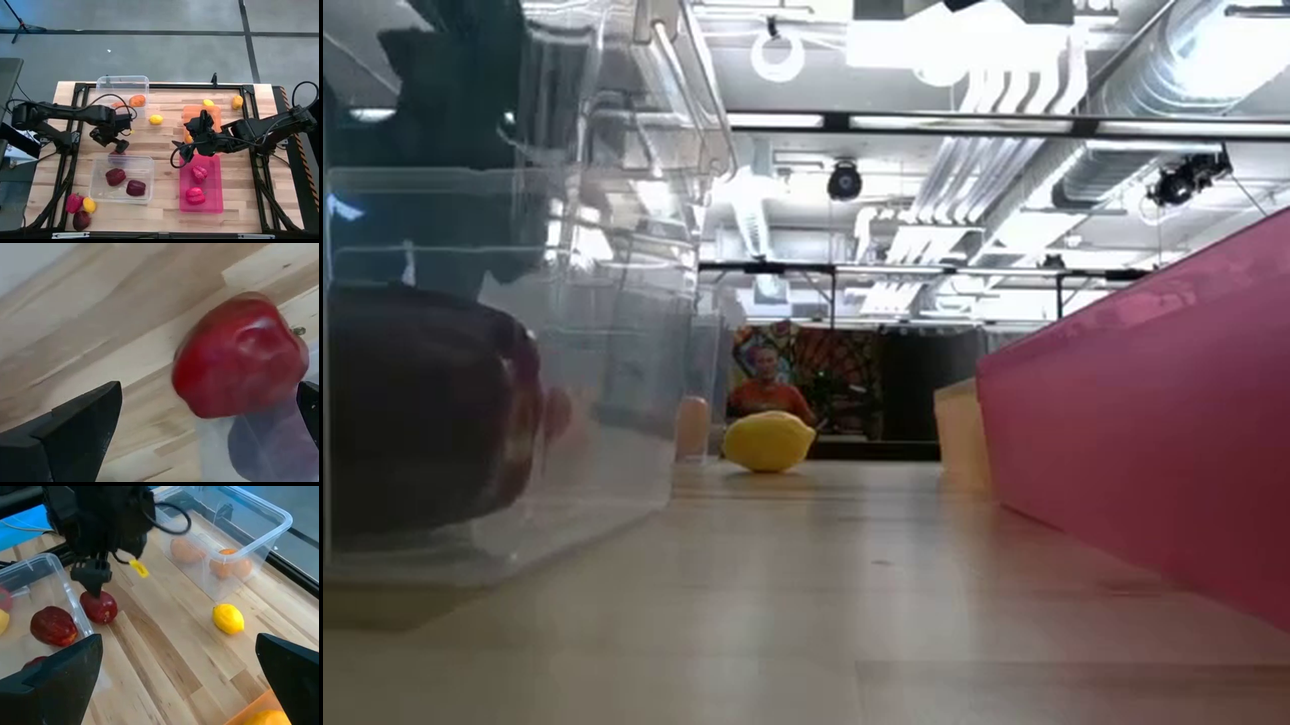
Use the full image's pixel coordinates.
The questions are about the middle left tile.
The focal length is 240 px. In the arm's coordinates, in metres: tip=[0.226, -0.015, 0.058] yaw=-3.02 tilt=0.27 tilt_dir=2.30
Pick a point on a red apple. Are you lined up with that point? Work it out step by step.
Red apple: at (238, 354)
Spot straight below the gripper: (202, 364)
Gap right in the picture ≈ 0.018 m
Gap up in the picture ≈ 0.008 m
Picture right, in the arm's axes = (cos(yaw), sin(yaw)) = (cos(-3.02), sin(-3.02)) = (-0.993, -0.121)
Picture up, in the arm's axes = (-sin(yaw), cos(yaw)) = (0.121, -0.993)
Move = gap right × picture right + gap up × picture up = 0.018 × (-0.993, -0.121) + 0.008 × (0.121, -0.993) = (-0.017, -0.010) m
New position = tip + move = (0.226, -0.015) + (-0.017, -0.010) = (0.209, -0.025) m
Length of the move = √((-0.017)² + (-0.010)²) = 0.01972 m
Lined up (within 0.02 m)? 0.01972 < 0.02, so yes
